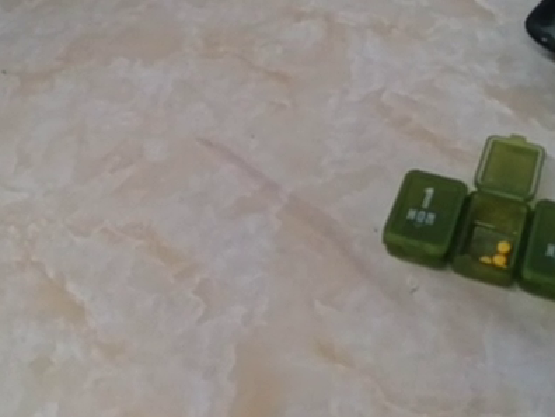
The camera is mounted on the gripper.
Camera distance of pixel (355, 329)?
It's 30.0 centimeters away.
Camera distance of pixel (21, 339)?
It's 31.4 centimeters away.
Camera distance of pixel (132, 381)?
It's 29.5 centimeters away.
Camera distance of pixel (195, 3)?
It's 46.7 centimeters away.
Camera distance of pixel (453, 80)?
It's 39.1 centimeters away.
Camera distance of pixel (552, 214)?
It's 29.7 centimeters away.
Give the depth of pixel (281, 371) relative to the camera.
It's 29.2 centimeters away.
